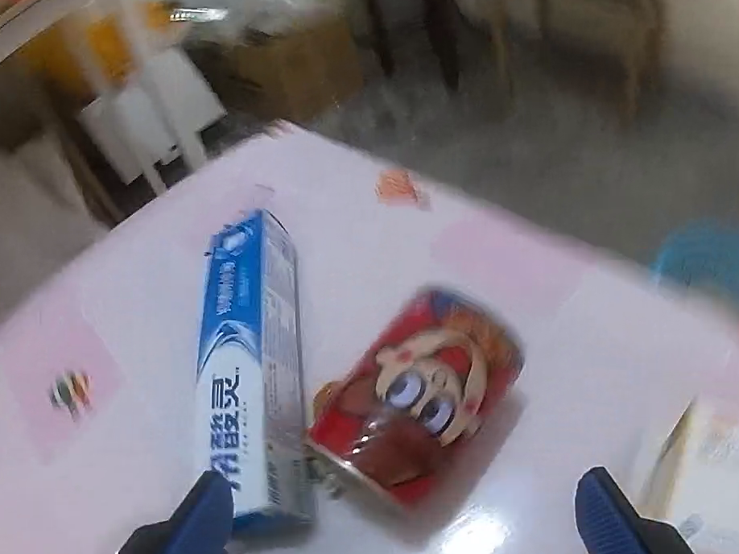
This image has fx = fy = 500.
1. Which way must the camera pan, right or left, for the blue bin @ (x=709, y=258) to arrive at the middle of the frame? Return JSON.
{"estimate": "right"}
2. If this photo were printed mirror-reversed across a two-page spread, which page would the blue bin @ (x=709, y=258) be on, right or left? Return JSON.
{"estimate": "left"}
